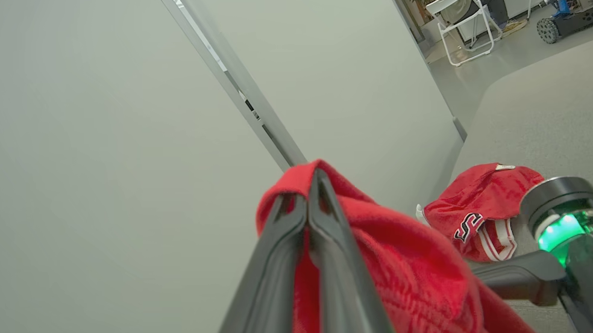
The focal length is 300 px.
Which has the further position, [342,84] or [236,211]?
[342,84]

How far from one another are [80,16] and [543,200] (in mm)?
705

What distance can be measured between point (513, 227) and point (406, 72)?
88.8cm

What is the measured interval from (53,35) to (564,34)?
2.983m

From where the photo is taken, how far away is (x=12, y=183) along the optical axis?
0.411 metres

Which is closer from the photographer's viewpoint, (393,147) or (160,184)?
(160,184)

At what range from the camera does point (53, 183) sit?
0.443m

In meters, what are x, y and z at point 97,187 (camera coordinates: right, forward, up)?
(-0.330, 0.480, -0.035)

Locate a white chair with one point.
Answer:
(472,20)

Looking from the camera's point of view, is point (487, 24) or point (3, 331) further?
point (487, 24)

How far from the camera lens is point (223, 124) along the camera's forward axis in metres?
0.657

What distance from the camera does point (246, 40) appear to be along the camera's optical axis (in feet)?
2.419

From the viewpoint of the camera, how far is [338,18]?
1011mm

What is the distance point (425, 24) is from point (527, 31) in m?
1.747

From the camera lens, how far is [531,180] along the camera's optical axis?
1.755 feet

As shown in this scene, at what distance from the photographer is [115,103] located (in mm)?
523

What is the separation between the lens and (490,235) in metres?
0.480

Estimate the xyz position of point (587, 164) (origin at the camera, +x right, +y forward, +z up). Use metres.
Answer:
(0.530, 0.510, 0.003)
